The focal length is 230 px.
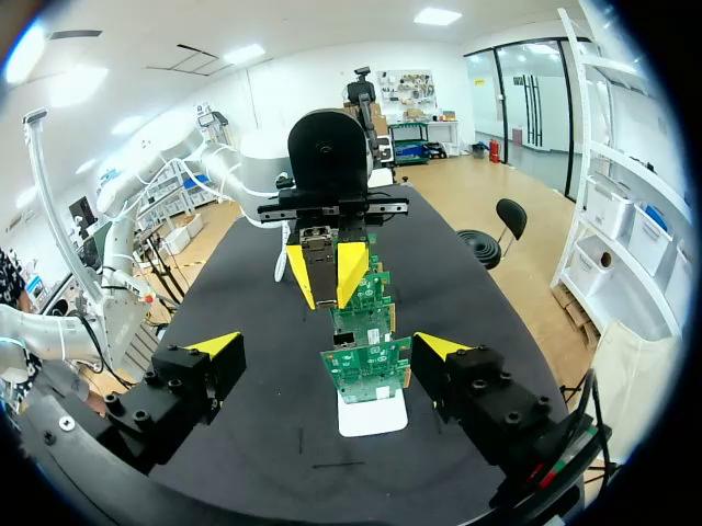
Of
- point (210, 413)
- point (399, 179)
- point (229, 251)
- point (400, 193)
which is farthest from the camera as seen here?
point (399, 179)

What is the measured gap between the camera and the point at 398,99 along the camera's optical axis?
3.53 m

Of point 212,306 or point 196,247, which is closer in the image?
point 212,306

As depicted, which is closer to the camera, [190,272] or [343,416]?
[343,416]

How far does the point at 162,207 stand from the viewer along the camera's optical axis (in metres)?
3.31

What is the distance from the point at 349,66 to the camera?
303.5 centimetres

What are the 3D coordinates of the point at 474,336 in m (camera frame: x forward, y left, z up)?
(0.272, -0.193, -0.114)

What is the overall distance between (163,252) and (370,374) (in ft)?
10.92

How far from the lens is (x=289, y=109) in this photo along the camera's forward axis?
3437 millimetres

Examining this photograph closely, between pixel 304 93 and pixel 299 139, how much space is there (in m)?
4.21

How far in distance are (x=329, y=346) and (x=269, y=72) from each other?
4462mm

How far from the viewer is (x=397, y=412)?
212 millimetres

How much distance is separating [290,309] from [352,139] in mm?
315

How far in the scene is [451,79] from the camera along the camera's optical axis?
10.465 feet

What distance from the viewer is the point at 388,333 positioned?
263mm

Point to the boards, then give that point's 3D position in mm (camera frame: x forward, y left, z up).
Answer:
(368, 367), at (168, -24, -88)

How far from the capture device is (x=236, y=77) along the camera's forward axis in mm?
2949

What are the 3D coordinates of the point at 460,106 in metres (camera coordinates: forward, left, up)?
(3.506, -2.496, 3.053)
